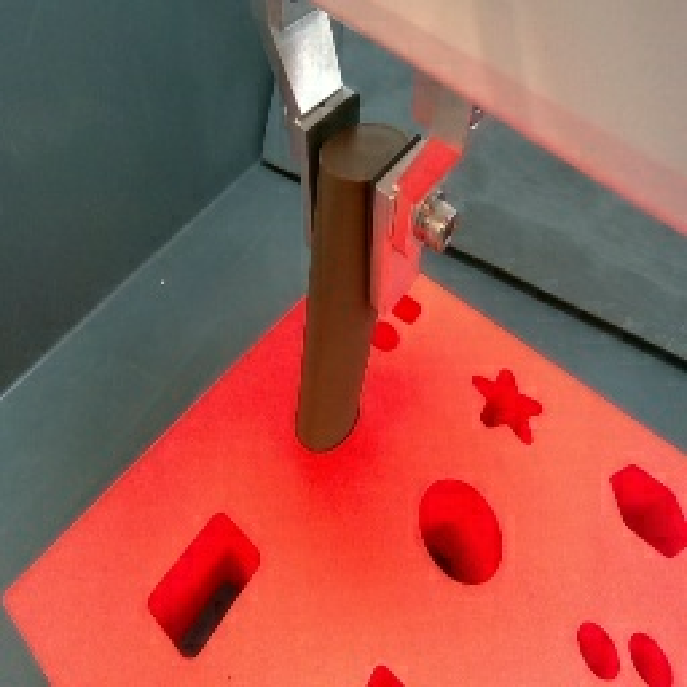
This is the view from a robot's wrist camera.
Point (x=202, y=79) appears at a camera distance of 33.6cm.
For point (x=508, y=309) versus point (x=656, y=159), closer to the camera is point (x=656, y=159).
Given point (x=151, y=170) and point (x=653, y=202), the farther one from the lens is point (x=151, y=170).
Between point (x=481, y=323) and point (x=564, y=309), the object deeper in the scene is point (x=564, y=309).
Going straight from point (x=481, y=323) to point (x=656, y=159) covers 19.2cm.
